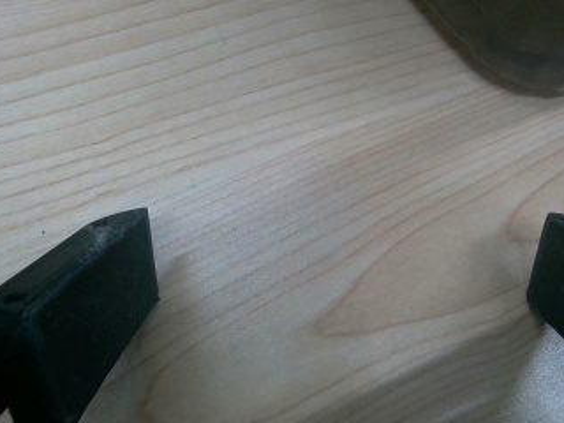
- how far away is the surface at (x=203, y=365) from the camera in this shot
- 9.0 centimetres
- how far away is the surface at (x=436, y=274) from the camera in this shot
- 9.6 centimetres
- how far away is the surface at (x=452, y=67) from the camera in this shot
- 12.5 centimetres
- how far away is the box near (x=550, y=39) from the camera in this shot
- 10.1 centimetres
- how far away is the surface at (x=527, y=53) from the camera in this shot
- 10.9 centimetres
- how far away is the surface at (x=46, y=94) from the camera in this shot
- 12.8 centimetres
